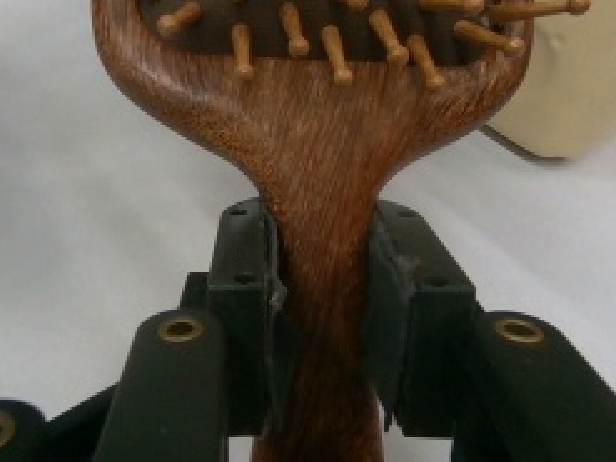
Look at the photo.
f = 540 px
Does the surface at [380, 133] fall at a range of less than 20 cm from the camera? Yes or no?

yes

Does the surface at [78, 240] fall at a range of less than 9.8 cm from the camera? Yes or no?

no

Does the surface at [43, 265] fall at a range of less than 30 cm from the camera? Yes or no?

yes

Does the surface at [450, 233] fall at a range of less than 13 cm from the camera? Yes or no?

no

